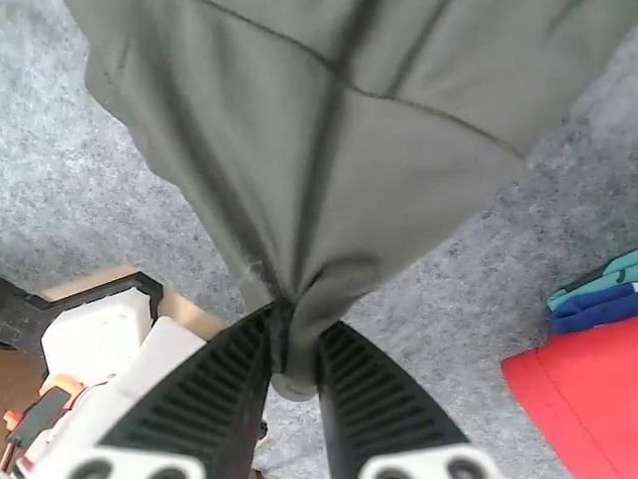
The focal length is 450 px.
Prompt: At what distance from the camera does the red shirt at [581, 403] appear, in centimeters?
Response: I'd say 18.2 cm.

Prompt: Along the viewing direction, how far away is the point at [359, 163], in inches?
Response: Around 6.1 in.

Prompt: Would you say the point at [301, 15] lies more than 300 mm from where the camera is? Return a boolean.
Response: false

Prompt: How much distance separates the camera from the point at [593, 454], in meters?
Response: About 0.191 m.

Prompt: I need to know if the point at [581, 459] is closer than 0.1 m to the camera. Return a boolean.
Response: false

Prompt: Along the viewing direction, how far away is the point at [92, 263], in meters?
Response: Estimated at 0.227 m.

